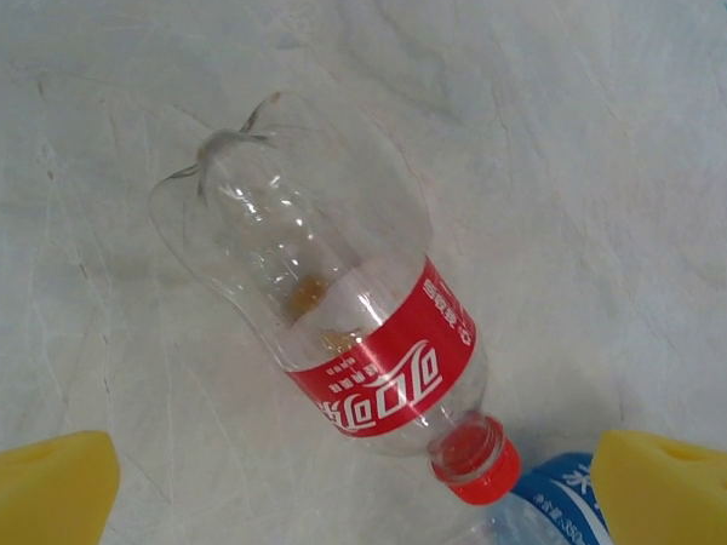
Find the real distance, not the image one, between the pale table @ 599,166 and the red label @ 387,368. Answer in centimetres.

19.8 cm

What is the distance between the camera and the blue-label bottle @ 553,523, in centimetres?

18.6 cm

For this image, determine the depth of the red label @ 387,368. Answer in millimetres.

135 mm

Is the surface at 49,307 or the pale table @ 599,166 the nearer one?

the surface at 49,307

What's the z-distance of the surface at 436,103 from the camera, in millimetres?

216 mm

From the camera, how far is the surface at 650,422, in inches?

11.1 in

